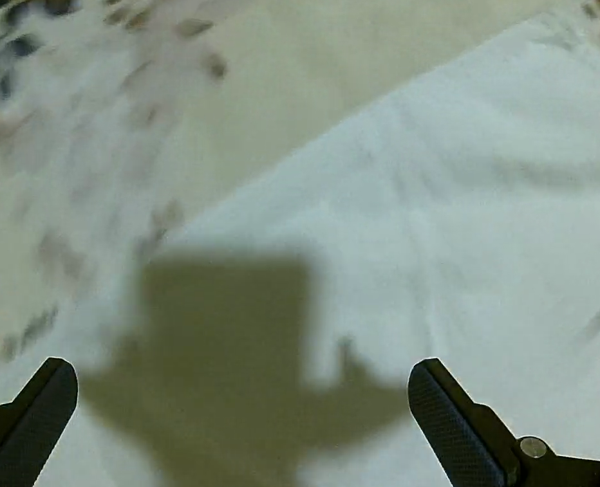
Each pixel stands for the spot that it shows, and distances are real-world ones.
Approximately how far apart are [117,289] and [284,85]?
0.420 feet

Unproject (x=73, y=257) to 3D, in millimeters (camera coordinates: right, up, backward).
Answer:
(-118, -7, -184)

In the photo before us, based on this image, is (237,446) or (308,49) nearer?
(308,49)

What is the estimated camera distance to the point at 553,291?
6.61 inches

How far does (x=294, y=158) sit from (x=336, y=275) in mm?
55

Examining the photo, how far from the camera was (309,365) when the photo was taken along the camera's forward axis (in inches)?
7.13

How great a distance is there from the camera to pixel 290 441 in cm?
18.5

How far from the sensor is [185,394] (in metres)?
0.19

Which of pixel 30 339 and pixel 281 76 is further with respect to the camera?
pixel 30 339

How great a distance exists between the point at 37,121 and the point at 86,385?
0.15 meters

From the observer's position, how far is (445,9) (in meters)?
0.15

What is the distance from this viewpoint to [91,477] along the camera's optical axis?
0.19 meters

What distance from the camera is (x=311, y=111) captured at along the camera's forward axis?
6.58 inches

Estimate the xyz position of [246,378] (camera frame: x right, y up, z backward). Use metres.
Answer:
(-0.025, -0.065, -0.183)

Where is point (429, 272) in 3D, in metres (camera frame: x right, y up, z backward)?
(0.059, -0.013, -0.173)

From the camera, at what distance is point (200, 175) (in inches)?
6.92

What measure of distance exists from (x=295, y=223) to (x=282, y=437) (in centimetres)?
10.7

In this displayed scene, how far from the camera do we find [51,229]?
0.603 feet

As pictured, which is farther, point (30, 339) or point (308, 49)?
point (30, 339)

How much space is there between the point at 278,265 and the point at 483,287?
0.319 ft

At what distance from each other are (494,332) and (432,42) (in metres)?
0.14
